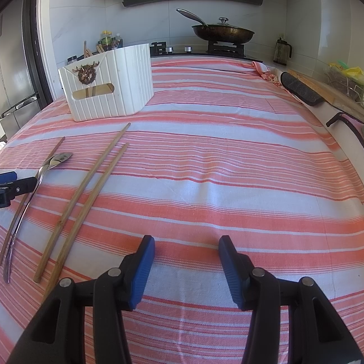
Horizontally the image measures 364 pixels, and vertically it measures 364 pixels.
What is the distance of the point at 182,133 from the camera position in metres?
0.222

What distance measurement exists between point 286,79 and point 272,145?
1.234 feet

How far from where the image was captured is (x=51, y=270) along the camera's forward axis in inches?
3.93

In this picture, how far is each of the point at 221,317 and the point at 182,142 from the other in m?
0.185

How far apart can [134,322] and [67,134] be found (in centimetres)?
30.6

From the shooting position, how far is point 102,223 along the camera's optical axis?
5.27 inches

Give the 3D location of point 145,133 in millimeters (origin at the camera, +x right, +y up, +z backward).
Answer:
(-50, 66, -225)

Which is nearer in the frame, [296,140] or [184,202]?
[184,202]

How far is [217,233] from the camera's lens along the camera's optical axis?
0.413 feet

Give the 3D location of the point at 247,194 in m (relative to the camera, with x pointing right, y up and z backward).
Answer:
(0.060, -0.011, -0.150)

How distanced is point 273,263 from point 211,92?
345mm

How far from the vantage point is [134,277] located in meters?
0.068

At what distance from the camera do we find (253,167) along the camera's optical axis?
0.570ft

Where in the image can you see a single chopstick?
(20, 207)

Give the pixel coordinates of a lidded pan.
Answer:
(224,32)

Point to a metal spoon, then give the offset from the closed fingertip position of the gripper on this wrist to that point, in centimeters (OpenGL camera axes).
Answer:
(42, 173), offset (-18.4, 6.0, -4.1)

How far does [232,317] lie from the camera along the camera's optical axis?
0.081 m

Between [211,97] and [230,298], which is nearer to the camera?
[230,298]

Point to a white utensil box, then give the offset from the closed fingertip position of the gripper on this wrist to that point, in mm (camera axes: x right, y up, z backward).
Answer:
(121, 84), offset (-100, 203, -105)

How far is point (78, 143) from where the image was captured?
0.749ft

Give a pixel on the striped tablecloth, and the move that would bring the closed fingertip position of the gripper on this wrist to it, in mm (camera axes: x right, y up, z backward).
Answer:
(231, 173), offset (45, 53, -42)

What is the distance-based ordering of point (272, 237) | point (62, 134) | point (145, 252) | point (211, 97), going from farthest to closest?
point (211, 97), point (62, 134), point (272, 237), point (145, 252)
